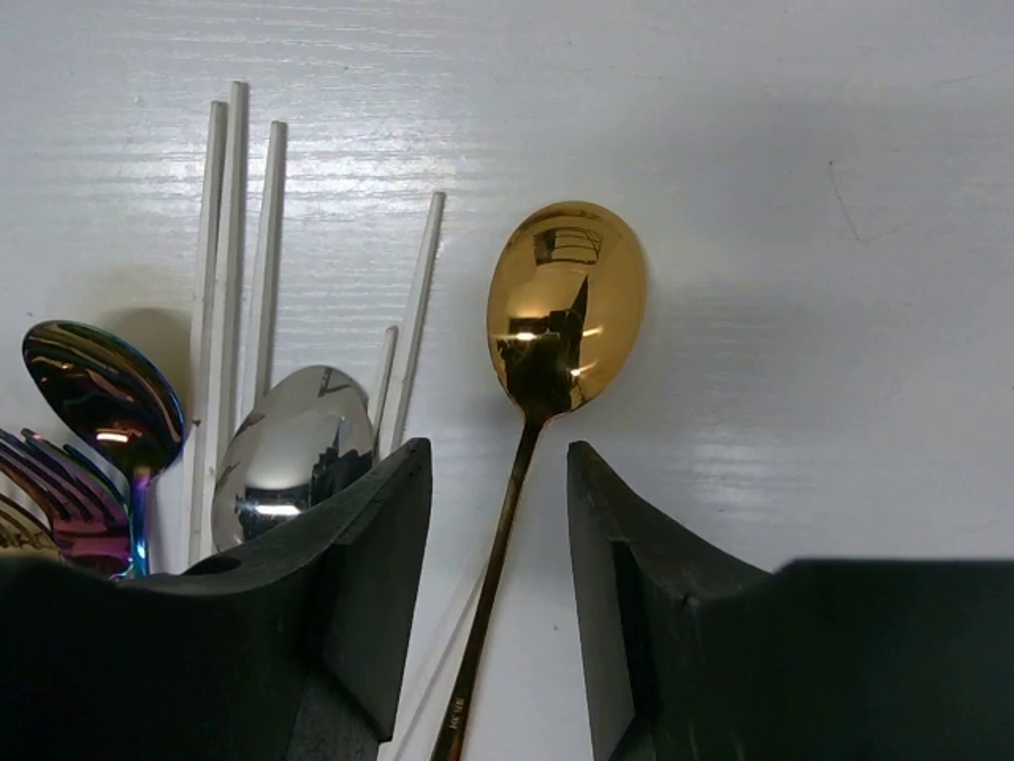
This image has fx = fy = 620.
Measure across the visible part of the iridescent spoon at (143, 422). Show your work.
Actual size ≈ 2.7 cm
Edge pixels: (94, 448), (178, 404)
Size in pixels = √((178 - 94)² + (448 - 404)²) = 95 px
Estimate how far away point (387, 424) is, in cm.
18.1
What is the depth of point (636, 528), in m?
0.091
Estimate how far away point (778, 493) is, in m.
0.184
